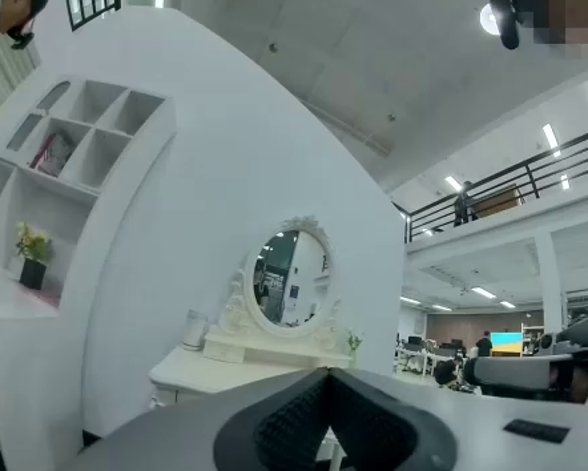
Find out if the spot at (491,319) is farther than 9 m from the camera No.
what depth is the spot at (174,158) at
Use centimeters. Measured from the camera, the spot at (174,158) is 114.8 cm away.
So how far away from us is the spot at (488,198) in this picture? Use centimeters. From where the picture was taken, the spot at (488,198) is about 245.9 cm away.
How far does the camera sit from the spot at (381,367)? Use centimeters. The spot at (381,367) sits 112.8 cm from the camera.
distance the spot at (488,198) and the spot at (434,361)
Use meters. Measured point to point, the spot at (488,198) and the spot at (434,361) are 5.153 m apart.
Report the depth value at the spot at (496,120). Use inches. The spot at (496,120) lies at roughly 92.0 in from the camera.
